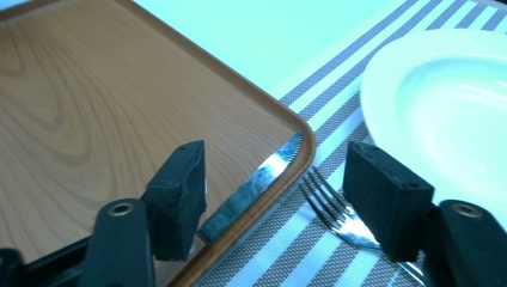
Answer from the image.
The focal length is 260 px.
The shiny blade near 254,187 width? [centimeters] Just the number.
1.4
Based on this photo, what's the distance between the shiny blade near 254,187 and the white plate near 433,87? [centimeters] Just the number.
18.4
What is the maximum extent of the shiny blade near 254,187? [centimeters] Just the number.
10.2
